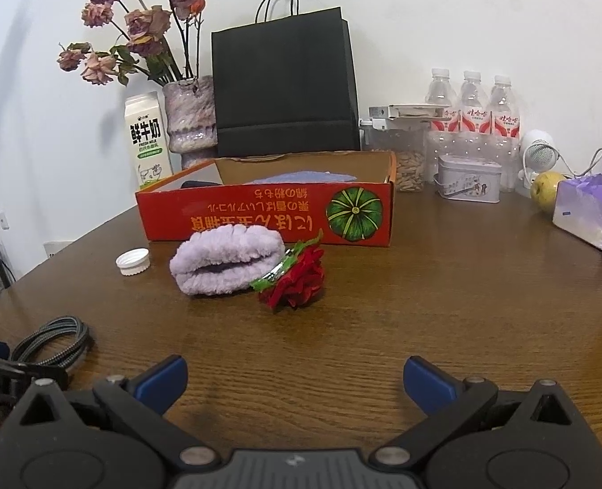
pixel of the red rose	x=298, y=278
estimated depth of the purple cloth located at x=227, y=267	28cm
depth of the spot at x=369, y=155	52cm
